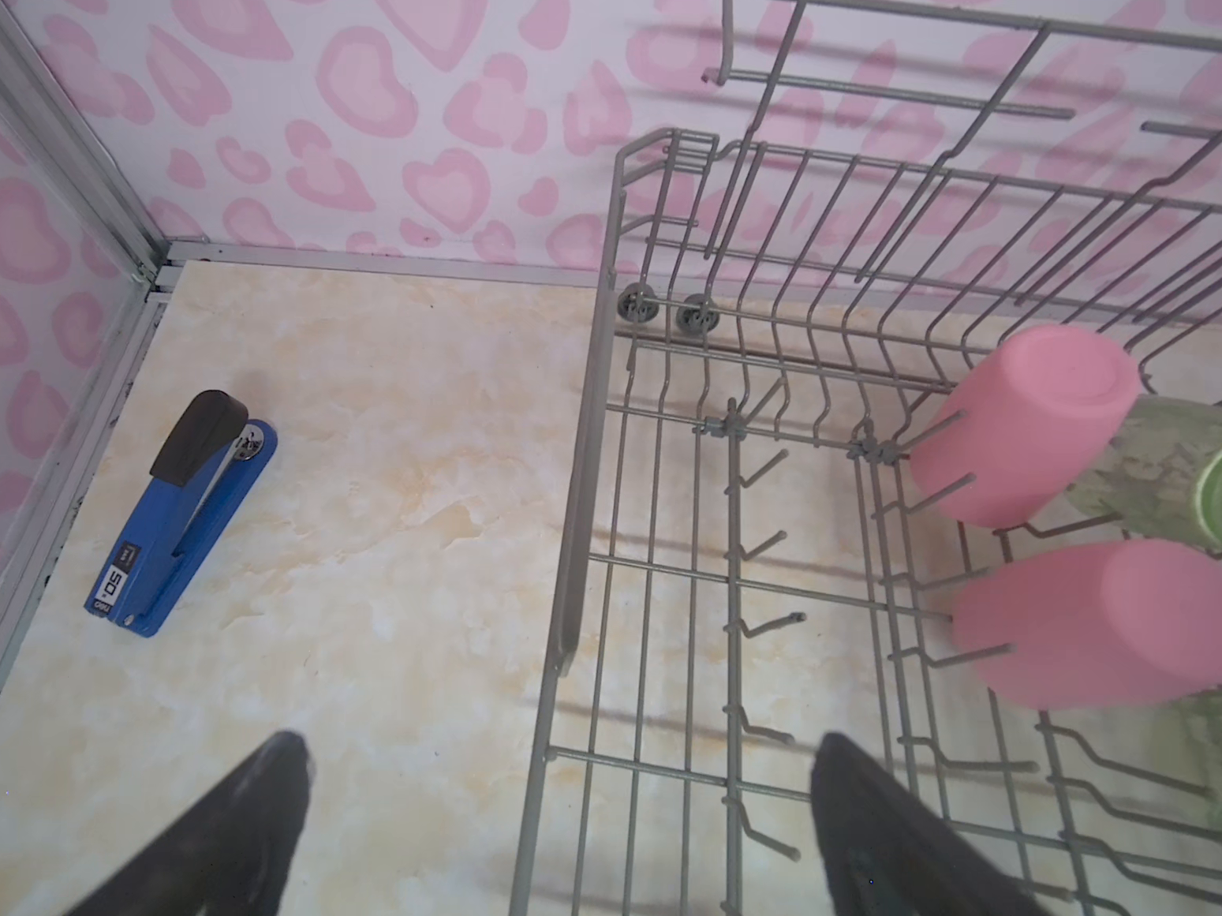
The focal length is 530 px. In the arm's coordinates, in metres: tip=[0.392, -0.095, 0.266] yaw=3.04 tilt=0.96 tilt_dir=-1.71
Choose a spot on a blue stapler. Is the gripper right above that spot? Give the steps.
Blue stapler: pixel (185, 514)
Spot straight below the gripper: (530, 766)
Error right in the picture ≈ -0.222 m
Error up in the picture ≈ 0.136 m
Picture right, in the arm's axes = (cos(yaw), sin(yaw)) = (cos(3.04), sin(3.04)) = (-0.995, 0.101)
Picture up, in the arm's axes = (-sin(yaw), cos(yaw)) = (-0.101, -0.995)
Move = error right · picture right + error up · picture up = -0.222 · (-0.995, 0.101) + 0.136 · (-0.101, -0.995) = (0.207, -0.158) m
New position = tip + move = (0.392, -0.095) + (0.207, -0.158) = (0.599, -0.253) m
Length of the move = √(0.207² + (-0.158)²) = 0.260 m
Lined up (within 0.02 m)? 0.260 ≥ 0.02, so no
